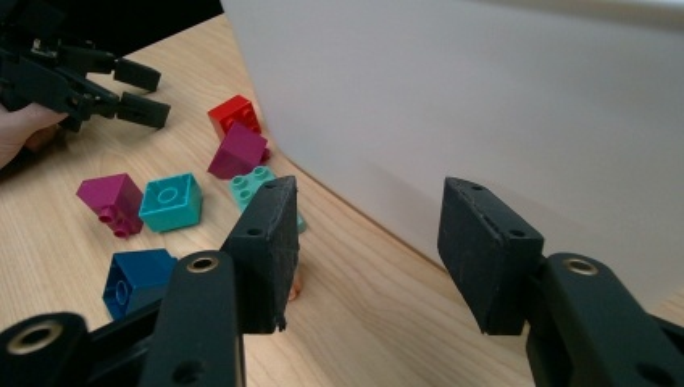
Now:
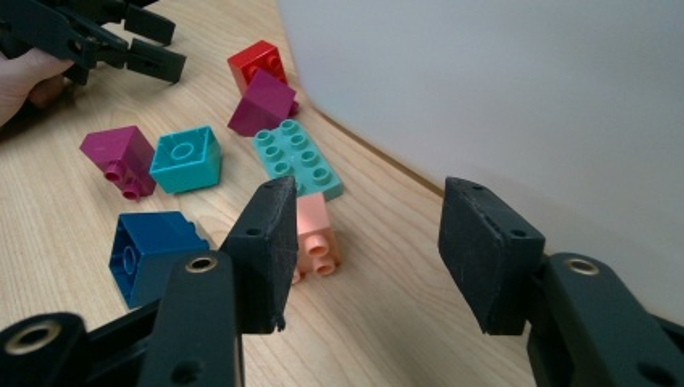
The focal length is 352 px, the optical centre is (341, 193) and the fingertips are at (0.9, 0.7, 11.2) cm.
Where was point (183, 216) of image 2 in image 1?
[168, 253]
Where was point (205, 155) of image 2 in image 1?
[188, 199]
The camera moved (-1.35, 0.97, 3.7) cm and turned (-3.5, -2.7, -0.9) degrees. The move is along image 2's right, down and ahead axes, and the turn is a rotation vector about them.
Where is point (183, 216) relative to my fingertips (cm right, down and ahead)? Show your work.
Same point in image 1: (168, 253)
Lens distortion: small
Without the rotation = (168, 253) rotated by (3.5, 2.7, 0.9) degrees = (189, 228)
Shift in y = 228 - 216 = 12 px
Pixels from centre = 228 - 193 = 35 px
Depth = (focal length * move down - pixels from centre * move ahead) / shift = (352 * 0.97 - 35 * 3.7) / 12 = (341.44 - 129.5) / 12 = 211.94 / 12 = 17.7 cm
Right of the camera = (x - centre x) * depth / focal length = (183 - 341) * 17.7 / 352 = -7.9 cm
Down from the camera = (y - centre y) * depth / focal length = (216 - 193) * 17.7 / 352 = 1.2 cm
From the fingertips = (right, down, depth) - fingertips = (-7.9, 1.2, 17.7) - (0.9, 0.7, 11.2) = (-8.8, 0.5, 6.5) cm
Between the fingers? no
